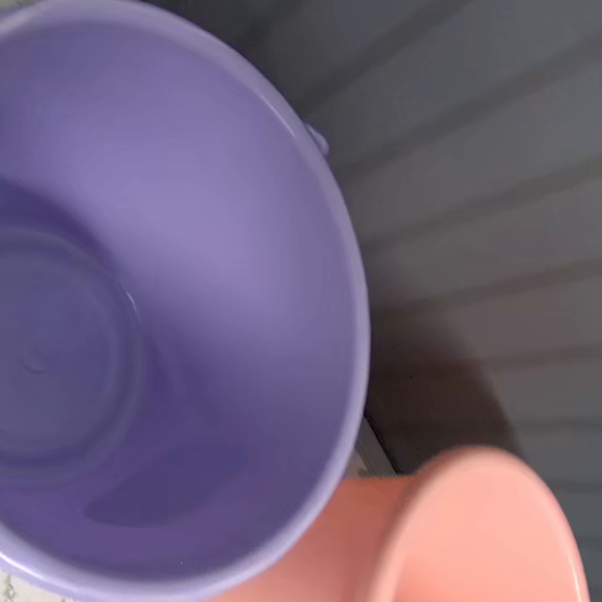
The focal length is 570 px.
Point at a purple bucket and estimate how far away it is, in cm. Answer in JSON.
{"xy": [95, 265], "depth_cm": 38.0}
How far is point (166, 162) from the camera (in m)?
0.29
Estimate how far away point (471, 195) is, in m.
0.37
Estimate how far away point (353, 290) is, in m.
0.27
